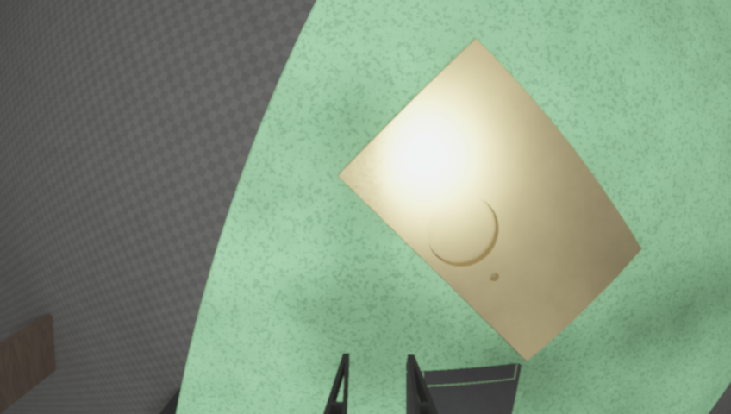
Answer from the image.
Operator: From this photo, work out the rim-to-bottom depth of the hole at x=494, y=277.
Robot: 0.005 meters
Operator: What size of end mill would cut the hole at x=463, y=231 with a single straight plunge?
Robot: 0.044 meters
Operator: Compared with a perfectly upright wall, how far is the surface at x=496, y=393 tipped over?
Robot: 90°
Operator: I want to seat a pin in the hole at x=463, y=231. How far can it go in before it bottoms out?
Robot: 0.007 meters
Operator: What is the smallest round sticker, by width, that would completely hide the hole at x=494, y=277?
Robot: 0.006 meters
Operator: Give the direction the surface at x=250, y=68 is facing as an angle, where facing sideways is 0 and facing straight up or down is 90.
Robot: 90°
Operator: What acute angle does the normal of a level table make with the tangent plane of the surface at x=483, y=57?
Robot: 90°
